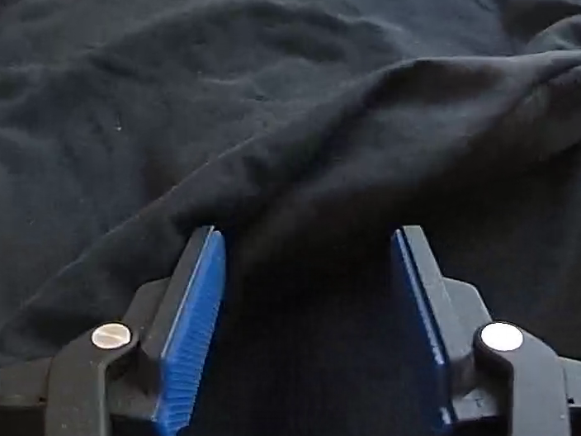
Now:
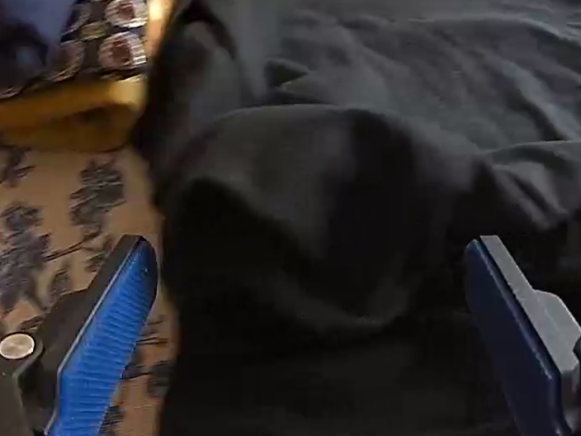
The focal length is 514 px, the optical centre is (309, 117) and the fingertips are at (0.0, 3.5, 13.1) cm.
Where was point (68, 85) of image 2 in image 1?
out of view
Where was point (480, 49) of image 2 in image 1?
[167, 69]
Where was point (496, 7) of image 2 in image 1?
out of view
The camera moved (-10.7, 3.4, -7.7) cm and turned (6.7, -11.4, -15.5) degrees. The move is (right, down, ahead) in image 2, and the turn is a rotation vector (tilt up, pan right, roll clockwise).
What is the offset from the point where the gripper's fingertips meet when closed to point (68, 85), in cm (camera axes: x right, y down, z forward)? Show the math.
In image 1: out of view, so can't triangulate
Depth by eye ≈ 17.3 cm
Right of the camera ≈ -8.9 cm
Down from the camera ≈ -1.2 cm
From the fingertips = (right, down, depth) − fingertips = (-8.9, -1.2, 17.3) − (0.0, 3.5, 13.1) = (-8.9, -4.7, 4.2) cm
Between the fingers? no
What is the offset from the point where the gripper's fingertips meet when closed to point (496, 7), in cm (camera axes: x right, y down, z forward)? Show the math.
In image 1: out of view, so can't triangulate
Depth by eye ≈ 30.8 cm
Right of the camera ≈ 11.9 cm
Down from the camera ≈ -7.0 cm
From the fingertips = (right, down, depth) − fingertips = (11.9, -7.0, 30.8) − (0.0, 3.5, 13.1) = (11.9, -10.5, 17.7) cm
Between the fingers? no
